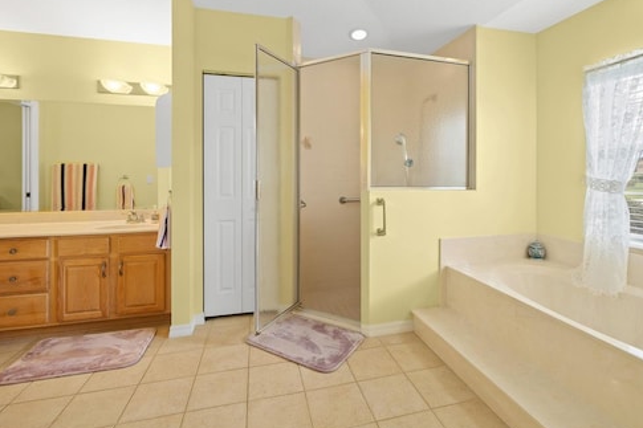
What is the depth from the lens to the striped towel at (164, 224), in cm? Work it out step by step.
Edge pixels: (166, 204), (162, 249)
Real size across the view: about 34.5 cm
Apparent size = sqrt((166 - 162)^2 + (249 - 204)^2) = 45 px
Focal length: about 320 px
Distance from the camera = focal length * real size / apparent size = 320 * 34.5 / 45 = 245.3 cm
